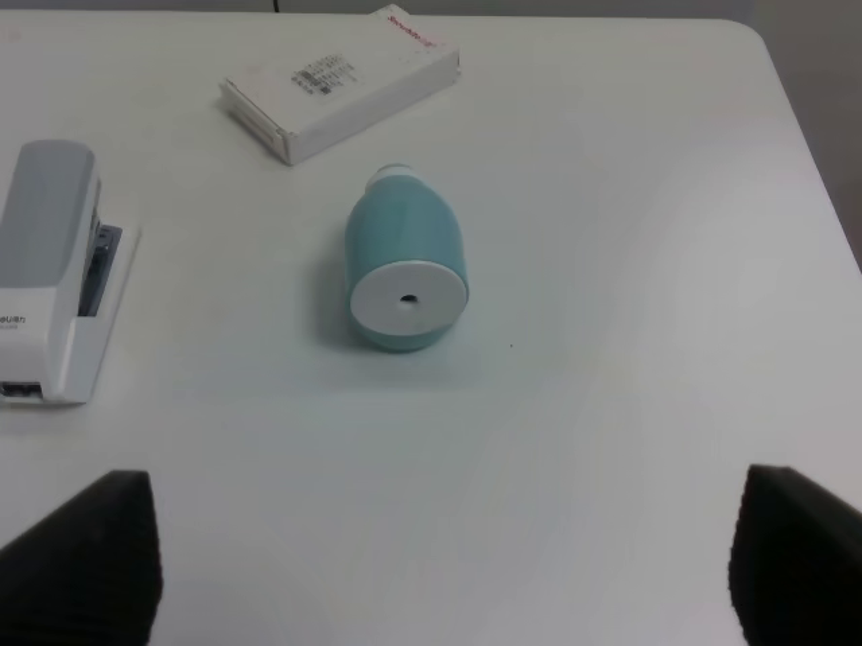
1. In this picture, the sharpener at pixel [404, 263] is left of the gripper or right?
left
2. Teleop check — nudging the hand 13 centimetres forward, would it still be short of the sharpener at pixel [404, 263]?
yes
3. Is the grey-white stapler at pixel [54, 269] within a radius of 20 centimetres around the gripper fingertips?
no
